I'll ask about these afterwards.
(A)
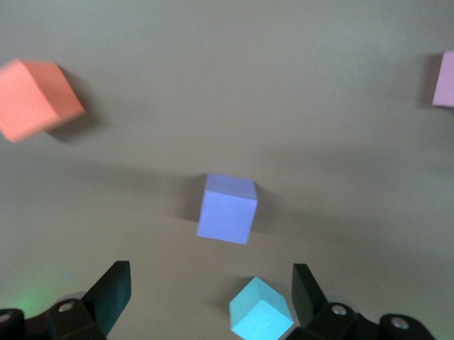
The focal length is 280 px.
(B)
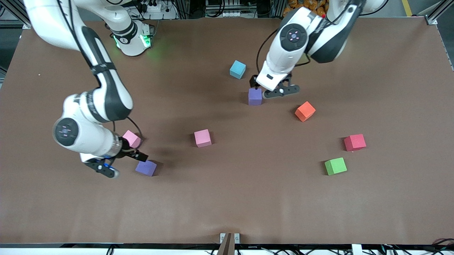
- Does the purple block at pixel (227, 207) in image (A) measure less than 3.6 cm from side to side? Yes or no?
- No
